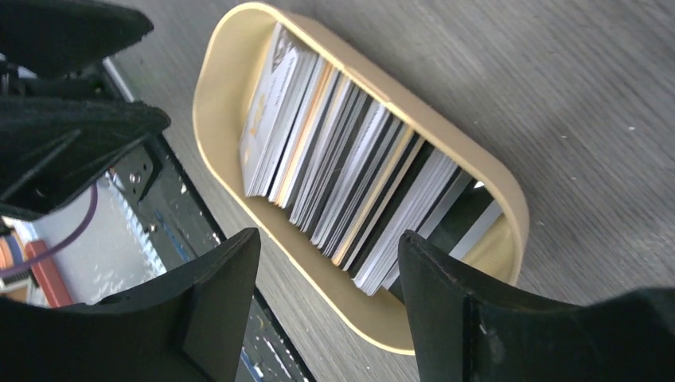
Prompt: Would the point at 162,251 be farther from the viewpoint than the point at 646,146? Reply YES or NO.
Response: YES

Prompt: Camera-wise, the point at 582,40 or the point at 253,208, which is closer?
Response: the point at 582,40

Prompt: From this vantage point, how far off is the point at 419,250?
Response: around 115 mm

Prompt: Between the point at 253,208 and the point at 646,146, what's the distance?
Response: around 180 mm

Prompt: What's the difference between how far the point at 195,37 is and how far the point at 484,213 is from the camera?
Response: around 101 mm

Prompt: What's the 3D distance the point at 419,250 to the point at 195,37?
Response: around 238 mm

